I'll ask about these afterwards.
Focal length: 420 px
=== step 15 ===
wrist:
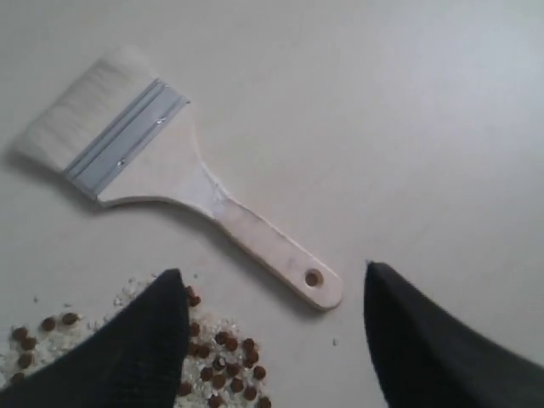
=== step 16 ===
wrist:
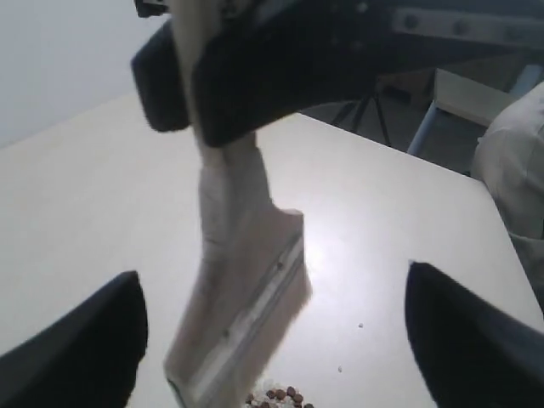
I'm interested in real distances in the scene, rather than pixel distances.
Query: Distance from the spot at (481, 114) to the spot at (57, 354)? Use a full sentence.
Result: The distance separating the spot at (57, 354) and the spot at (481, 114) is roughly 161.0 cm.
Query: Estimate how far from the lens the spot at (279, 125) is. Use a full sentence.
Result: The camera is separated from the spot at (279, 125) by 81.0 cm.
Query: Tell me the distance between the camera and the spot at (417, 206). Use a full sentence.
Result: The spot at (417, 206) is at a depth of 68.4 cm.
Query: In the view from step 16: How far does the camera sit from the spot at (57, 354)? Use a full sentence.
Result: In camera coordinates, the spot at (57, 354) has a depth of 7.6 cm.
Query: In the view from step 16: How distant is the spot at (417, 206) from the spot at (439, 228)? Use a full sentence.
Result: Between the spot at (439, 228) and the spot at (417, 206), the distance is 5.4 cm.
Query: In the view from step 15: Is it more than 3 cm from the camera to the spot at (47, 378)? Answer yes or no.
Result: Yes.
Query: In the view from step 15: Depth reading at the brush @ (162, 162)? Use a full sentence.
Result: Looking through the camera, the brush @ (162, 162) is about 28.8 cm away.
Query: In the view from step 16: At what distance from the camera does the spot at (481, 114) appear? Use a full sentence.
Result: The spot at (481, 114) has a depth from the camera of 146.3 cm.
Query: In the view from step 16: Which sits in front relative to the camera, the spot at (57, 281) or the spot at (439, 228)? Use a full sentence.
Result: Measured from the camera, the closer of the spot at (57, 281) and the spot at (439, 228) is the spot at (57, 281).
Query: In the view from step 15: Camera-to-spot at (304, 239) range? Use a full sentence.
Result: Along the camera's viewing axis, the spot at (304, 239) is 28.9 cm out.
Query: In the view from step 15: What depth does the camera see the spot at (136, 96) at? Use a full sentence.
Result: The spot at (136, 96) lies at roughly 30.0 cm from the camera.
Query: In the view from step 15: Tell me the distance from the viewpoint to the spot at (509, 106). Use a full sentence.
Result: Measured from the camera, the spot at (509, 106) is 33.6 cm away.
